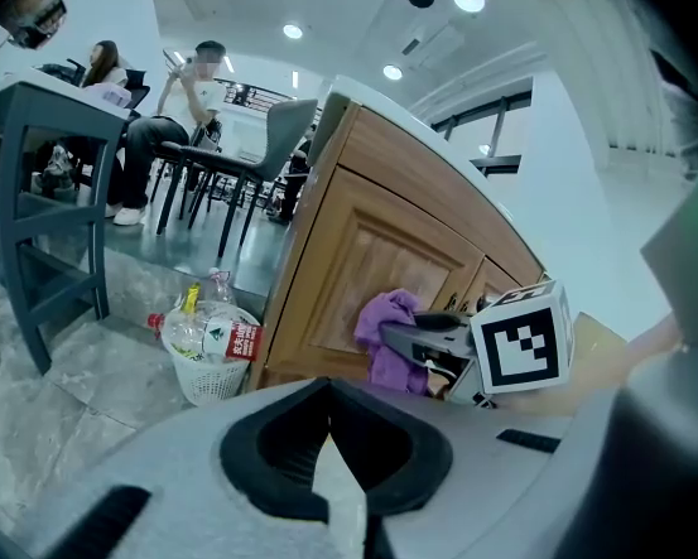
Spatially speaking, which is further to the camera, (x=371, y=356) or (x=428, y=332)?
(x=371, y=356)

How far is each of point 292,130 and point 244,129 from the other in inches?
212.49

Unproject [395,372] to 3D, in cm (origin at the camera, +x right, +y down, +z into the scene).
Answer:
(5.9, 11.4, 21.9)

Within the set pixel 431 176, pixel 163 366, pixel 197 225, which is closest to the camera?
pixel 431 176

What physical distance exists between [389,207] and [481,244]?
0.595 ft

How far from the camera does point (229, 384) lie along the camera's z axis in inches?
16.38

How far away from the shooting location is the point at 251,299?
0.596 metres

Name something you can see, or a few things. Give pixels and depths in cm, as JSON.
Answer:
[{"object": "door", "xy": [352, 282], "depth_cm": 25.0}]

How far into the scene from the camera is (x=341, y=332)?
274 millimetres

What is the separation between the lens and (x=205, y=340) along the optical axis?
1.064 ft

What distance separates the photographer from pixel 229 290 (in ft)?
1.707

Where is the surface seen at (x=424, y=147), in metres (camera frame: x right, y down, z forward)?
(0.095, -0.160, 0.202)

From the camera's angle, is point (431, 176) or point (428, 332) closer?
point (428, 332)

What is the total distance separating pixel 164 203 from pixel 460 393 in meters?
1.147

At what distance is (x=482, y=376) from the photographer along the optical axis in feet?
0.409

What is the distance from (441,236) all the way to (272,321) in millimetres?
255

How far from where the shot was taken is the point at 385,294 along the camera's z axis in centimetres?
25.9

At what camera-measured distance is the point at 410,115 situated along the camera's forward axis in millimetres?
183
